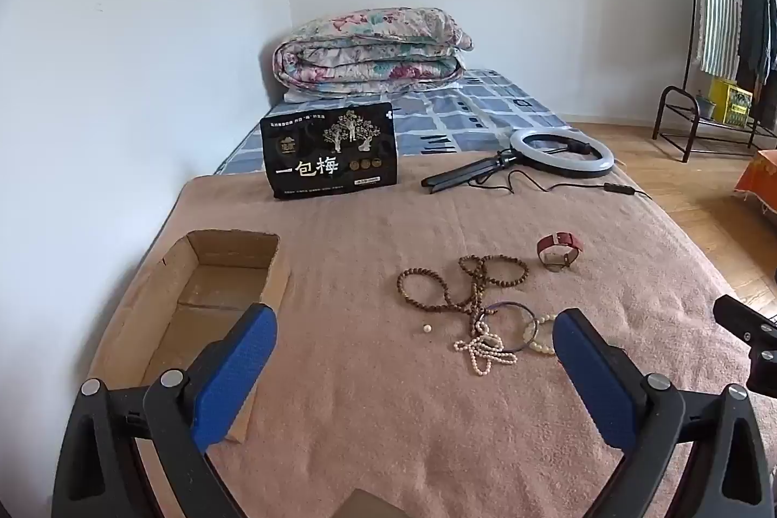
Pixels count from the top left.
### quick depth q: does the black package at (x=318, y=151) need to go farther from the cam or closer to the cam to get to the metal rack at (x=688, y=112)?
Farther.

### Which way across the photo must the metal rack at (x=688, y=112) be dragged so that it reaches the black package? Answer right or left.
Left.

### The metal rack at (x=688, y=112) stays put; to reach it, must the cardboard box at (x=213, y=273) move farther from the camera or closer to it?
Farther.

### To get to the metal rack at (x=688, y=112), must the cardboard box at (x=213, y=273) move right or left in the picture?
Right.

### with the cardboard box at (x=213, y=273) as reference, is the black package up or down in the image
Up.

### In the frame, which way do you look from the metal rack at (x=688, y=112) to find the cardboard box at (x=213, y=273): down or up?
Down.

